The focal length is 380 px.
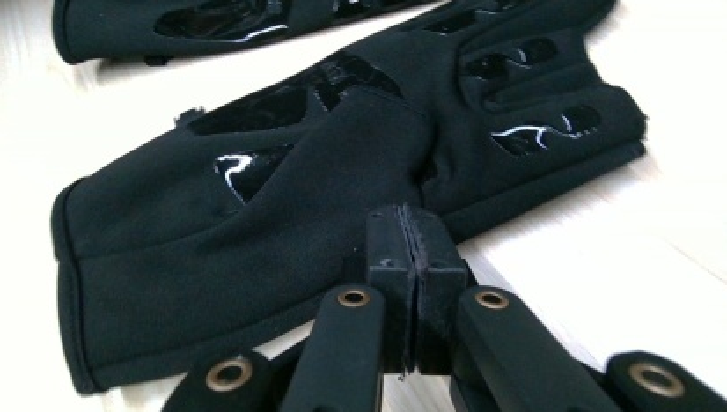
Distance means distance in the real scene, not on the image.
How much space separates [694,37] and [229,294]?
0.592 feet

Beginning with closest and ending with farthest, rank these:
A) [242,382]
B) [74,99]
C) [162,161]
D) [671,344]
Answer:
[242,382] < [671,344] < [162,161] < [74,99]

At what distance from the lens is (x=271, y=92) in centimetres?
14.2

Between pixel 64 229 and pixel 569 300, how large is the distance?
151mm

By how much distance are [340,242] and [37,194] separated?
14.6 centimetres

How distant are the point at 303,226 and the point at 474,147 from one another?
0.178ft

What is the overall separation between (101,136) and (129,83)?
3.2cm

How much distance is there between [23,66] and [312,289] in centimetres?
22.9

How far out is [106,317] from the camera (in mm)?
102

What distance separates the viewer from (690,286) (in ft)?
0.34

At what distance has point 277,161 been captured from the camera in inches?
4.69

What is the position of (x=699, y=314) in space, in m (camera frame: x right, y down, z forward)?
(0.088, 0.028, 0.100)

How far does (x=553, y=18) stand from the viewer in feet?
0.44

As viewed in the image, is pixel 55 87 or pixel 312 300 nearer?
pixel 312 300

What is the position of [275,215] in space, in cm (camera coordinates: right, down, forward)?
(-2.5, 0.3, 11.0)

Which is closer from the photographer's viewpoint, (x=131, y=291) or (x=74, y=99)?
(x=131, y=291)

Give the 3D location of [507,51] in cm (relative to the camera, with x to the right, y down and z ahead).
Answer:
(4.9, -5.2, 12.9)

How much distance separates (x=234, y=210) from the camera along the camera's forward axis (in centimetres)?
11.4

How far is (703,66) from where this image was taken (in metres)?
0.13

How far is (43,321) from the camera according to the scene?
13.3 centimetres

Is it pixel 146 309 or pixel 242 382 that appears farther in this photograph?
pixel 146 309

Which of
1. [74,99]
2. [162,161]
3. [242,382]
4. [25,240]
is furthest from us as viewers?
[74,99]

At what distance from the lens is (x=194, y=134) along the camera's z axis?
13.4 cm
